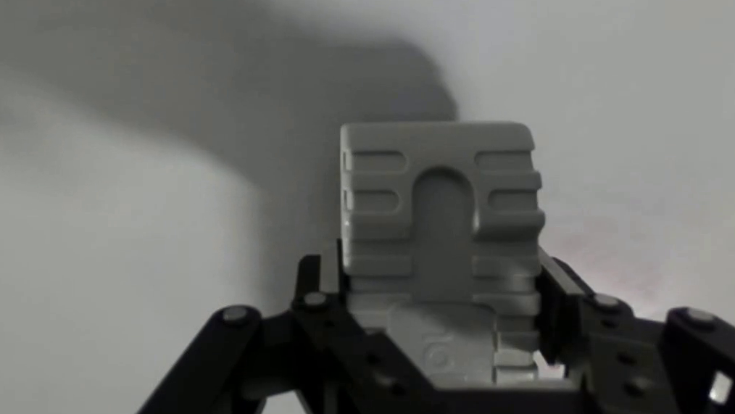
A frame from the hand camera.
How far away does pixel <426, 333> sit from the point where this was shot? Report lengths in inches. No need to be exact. Approx. 6 inches
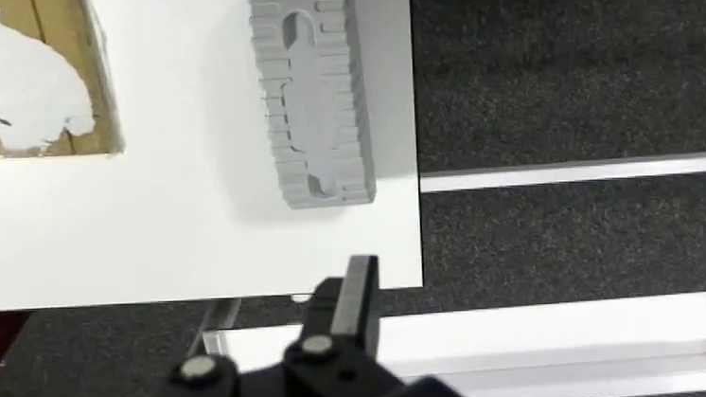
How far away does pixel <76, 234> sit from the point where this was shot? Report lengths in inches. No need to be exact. Approx. 20 inches
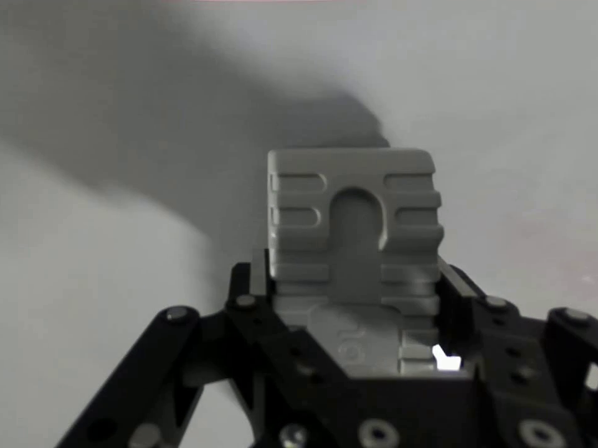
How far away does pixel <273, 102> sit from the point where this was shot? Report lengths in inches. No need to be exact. Approx. 7 inches
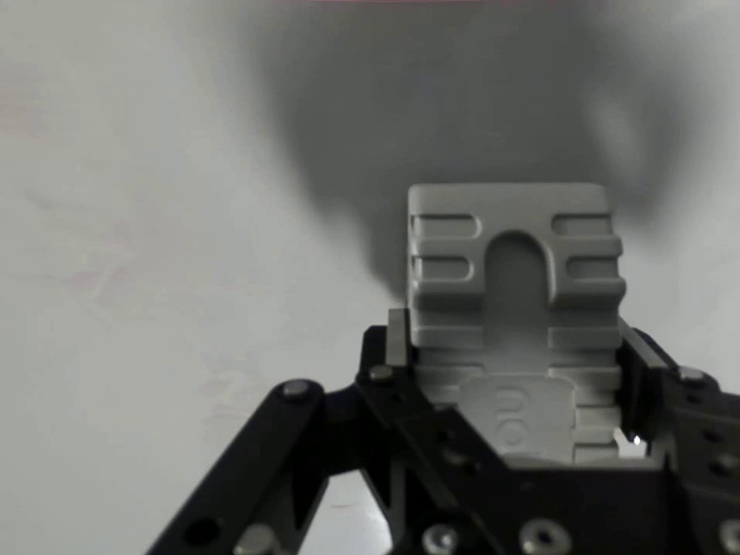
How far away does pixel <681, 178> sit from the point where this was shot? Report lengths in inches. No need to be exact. Approx. 7 inches
